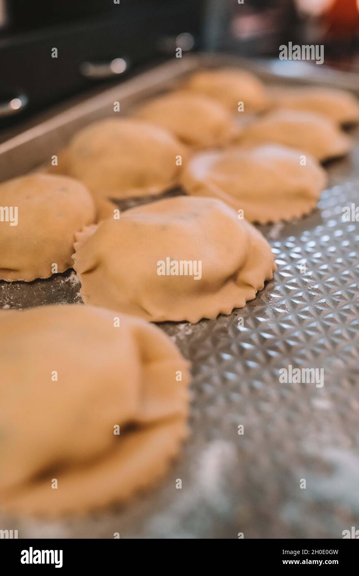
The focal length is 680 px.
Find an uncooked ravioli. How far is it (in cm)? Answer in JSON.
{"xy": [174, 260], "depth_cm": 25.4}
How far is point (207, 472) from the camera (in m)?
0.209
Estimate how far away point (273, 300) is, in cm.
26.3
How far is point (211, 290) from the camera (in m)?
0.260
